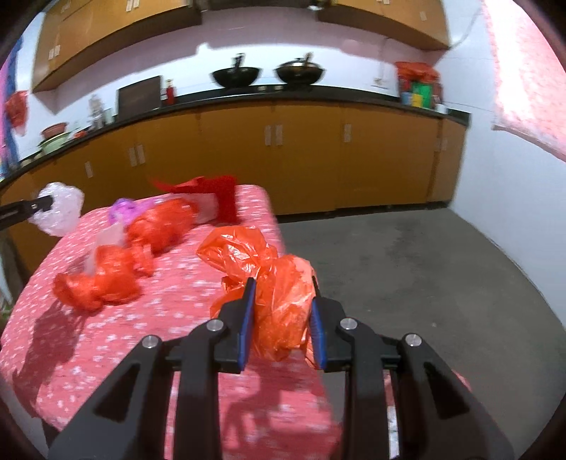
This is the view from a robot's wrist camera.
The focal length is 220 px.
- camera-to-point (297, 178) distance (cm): 117.6
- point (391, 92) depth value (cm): 141.6
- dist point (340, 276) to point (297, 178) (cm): 57.4
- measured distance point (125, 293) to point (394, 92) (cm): 211.6
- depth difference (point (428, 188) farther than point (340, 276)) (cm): 39.7
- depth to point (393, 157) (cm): 117.5
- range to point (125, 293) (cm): 21.2
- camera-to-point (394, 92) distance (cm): 141.9
